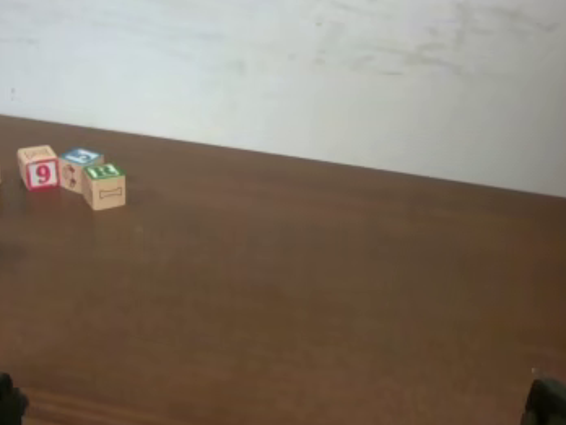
Distance from camera: which is greater, the spot at (300, 41) or the spot at (113, 285)?
A. the spot at (113, 285) B. the spot at (300, 41)
B. the spot at (300, 41)
I'd like the distance from the camera to the spot at (311, 332).
A. 0.52 m B. 0.37 m
B. 0.37 m
Which object has the greater depth, the spot at (78, 152) or the spot at (39, 363)?
A. the spot at (39, 363) B. the spot at (78, 152)
B. the spot at (78, 152)
distance from camera to the spot at (106, 422)?
A. 0.28 m B. 0.20 m C. 0.41 m D. 0.59 m
A. 0.28 m
